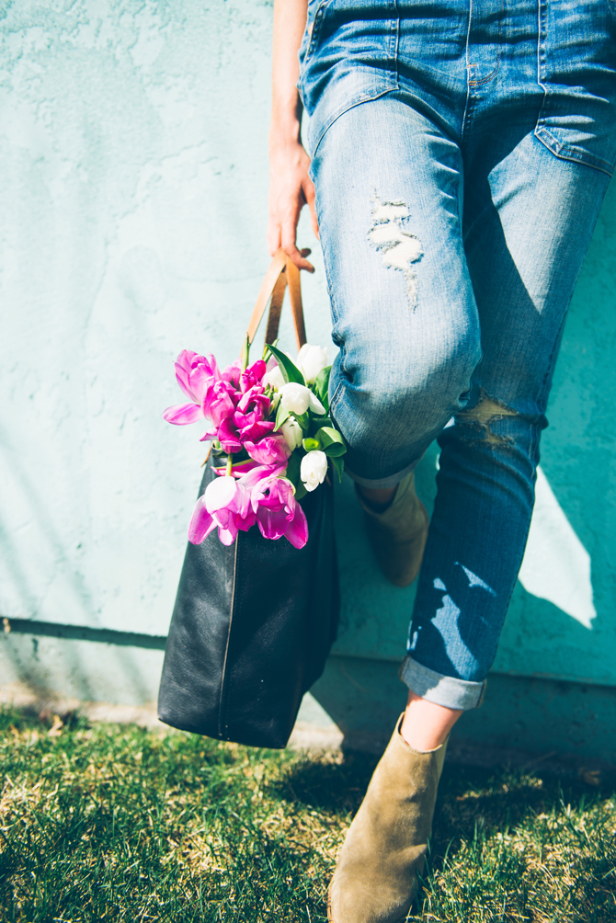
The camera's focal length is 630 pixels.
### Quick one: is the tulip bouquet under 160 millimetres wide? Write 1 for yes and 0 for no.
0

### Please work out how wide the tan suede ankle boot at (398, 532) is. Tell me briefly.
100 millimetres

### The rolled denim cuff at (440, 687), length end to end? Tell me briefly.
Looks like 118 millimetres.

